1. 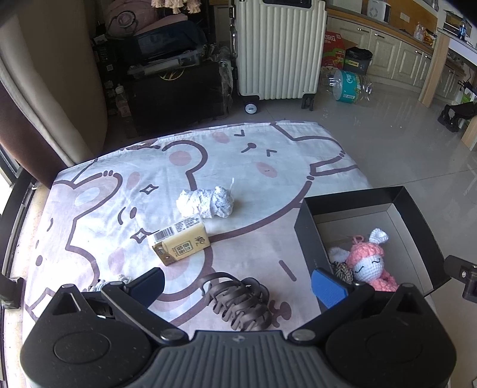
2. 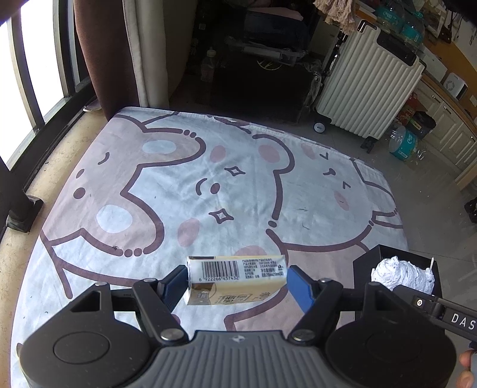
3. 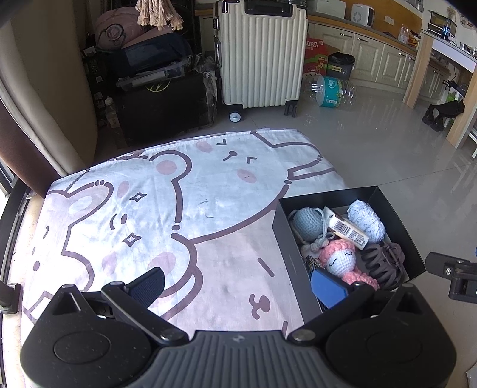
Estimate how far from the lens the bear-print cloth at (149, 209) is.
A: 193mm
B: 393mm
B: 393mm
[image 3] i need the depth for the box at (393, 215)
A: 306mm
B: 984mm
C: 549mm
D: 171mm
A: 306mm
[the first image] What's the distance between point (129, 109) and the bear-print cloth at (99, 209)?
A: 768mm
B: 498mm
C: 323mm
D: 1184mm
B: 498mm
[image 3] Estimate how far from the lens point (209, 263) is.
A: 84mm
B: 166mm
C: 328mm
C: 328mm
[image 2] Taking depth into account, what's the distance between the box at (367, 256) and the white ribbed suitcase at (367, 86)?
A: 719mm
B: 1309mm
A: 719mm
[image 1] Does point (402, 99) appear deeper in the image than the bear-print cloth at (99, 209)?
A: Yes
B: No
A: Yes
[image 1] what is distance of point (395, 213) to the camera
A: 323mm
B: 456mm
A: 323mm
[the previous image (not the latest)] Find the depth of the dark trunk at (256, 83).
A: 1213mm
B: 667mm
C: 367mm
B: 667mm
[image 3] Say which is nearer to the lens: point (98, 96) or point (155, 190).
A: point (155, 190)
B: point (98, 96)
A: point (155, 190)
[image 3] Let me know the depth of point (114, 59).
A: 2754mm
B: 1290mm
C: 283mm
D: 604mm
D: 604mm
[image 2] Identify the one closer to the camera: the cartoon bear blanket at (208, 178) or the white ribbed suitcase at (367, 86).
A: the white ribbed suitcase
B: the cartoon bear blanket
B: the cartoon bear blanket
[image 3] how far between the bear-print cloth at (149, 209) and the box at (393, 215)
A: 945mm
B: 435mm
B: 435mm
